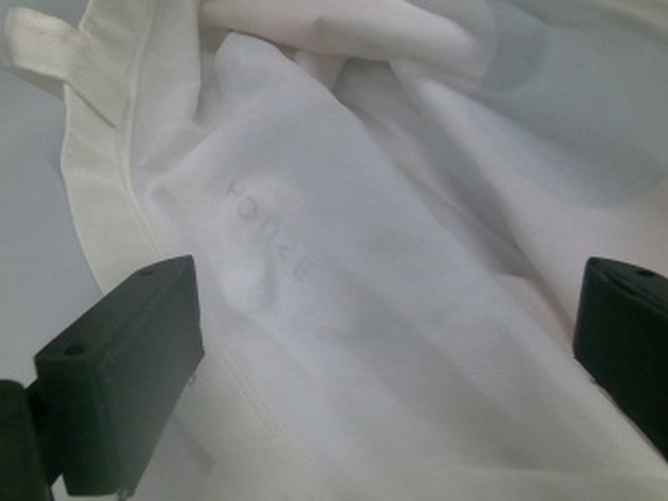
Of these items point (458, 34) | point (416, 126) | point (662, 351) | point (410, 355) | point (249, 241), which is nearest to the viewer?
point (662, 351)

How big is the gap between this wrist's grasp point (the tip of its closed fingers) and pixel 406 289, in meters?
0.031

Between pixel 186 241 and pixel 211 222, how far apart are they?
1.3cm

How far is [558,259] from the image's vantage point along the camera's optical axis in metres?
0.161

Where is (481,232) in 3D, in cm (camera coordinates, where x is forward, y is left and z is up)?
(19.5, -6.4, 0.8)

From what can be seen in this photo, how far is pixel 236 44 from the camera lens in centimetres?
23.6

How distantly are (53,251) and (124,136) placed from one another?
0.081 metres

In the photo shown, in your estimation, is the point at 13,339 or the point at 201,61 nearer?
the point at 13,339

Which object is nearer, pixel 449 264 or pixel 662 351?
pixel 662 351

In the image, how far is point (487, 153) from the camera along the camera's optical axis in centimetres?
18.9

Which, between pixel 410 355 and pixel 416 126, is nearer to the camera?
pixel 410 355

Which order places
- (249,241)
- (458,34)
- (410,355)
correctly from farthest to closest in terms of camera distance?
(458,34), (249,241), (410,355)

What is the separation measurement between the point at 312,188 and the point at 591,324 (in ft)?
0.327

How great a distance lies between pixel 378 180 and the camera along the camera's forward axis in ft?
0.478

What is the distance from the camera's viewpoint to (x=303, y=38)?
230mm

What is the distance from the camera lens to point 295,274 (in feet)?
0.542

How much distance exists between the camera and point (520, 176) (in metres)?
0.179

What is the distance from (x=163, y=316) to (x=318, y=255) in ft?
0.269

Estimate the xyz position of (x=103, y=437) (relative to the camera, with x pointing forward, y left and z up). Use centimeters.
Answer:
(6.5, 3.3, -2.7)

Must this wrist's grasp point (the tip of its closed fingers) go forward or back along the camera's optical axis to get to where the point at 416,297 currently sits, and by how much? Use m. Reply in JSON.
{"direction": "forward", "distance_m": 0.028}

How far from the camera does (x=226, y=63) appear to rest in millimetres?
231

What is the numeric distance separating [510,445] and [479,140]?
0.406 feet

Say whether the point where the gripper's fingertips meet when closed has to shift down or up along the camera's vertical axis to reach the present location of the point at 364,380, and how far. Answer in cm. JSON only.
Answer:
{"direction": "down", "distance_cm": 3.5}

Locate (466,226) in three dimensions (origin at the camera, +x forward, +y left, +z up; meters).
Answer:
(0.198, -0.058, 0.011)

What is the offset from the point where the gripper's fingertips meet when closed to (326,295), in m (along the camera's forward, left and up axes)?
(0.047, 0.014, -0.007)

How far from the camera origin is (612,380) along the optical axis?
8.4cm

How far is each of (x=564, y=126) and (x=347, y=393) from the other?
141 millimetres
